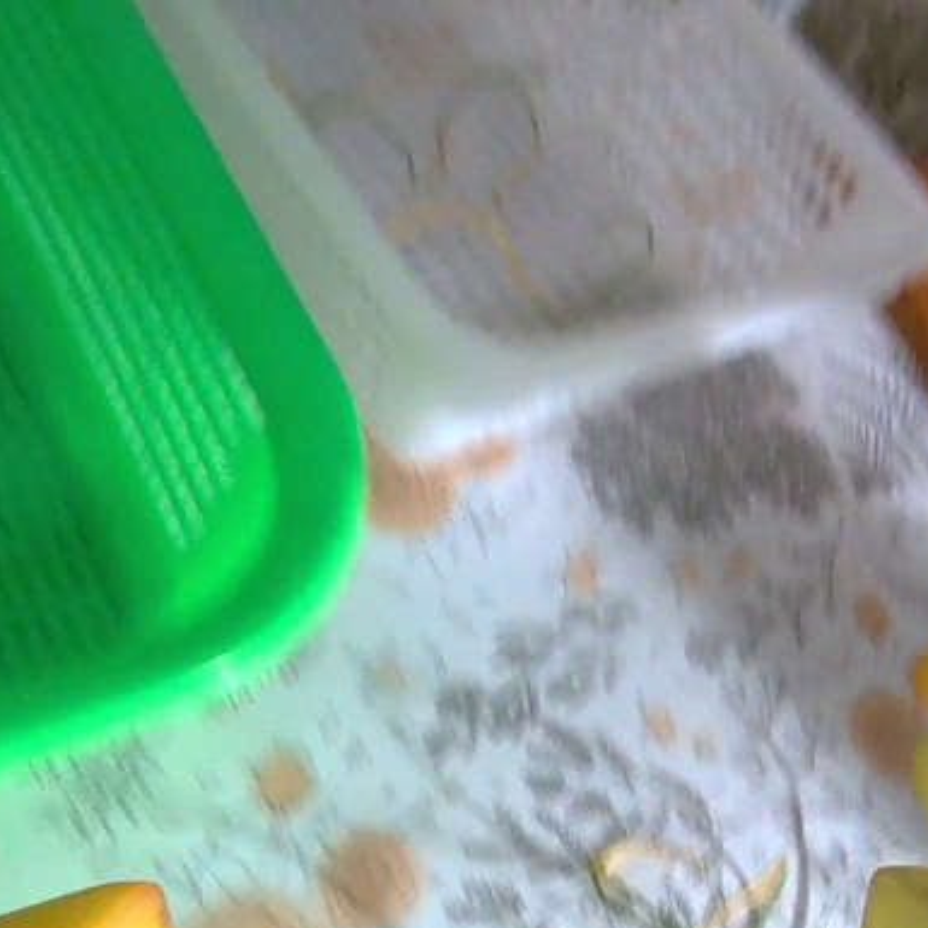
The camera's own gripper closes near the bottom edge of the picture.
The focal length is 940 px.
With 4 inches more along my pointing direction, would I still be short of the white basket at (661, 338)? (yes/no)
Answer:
Yes
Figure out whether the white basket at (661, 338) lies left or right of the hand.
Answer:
Right
